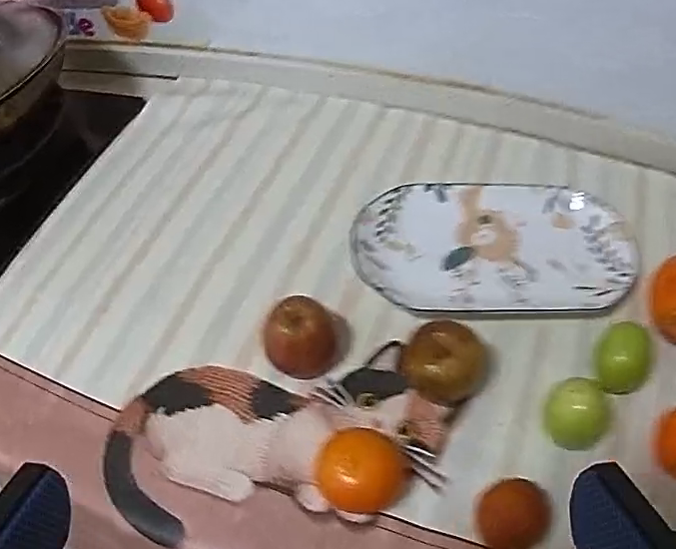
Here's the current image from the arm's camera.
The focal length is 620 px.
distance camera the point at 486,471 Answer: 45.4 centimetres
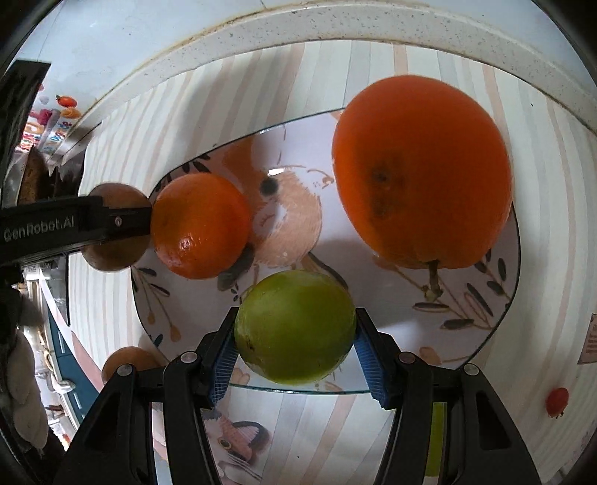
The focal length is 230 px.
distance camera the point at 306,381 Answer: 8.3 centimetres
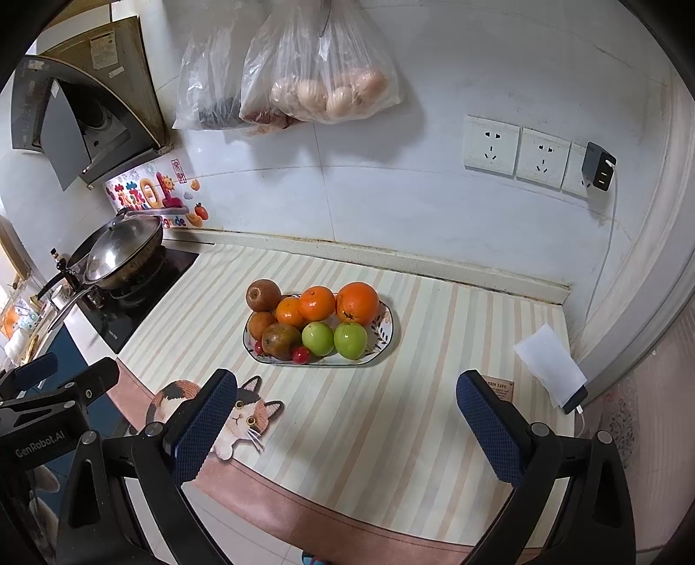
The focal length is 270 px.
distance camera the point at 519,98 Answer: 24.9 centimetres
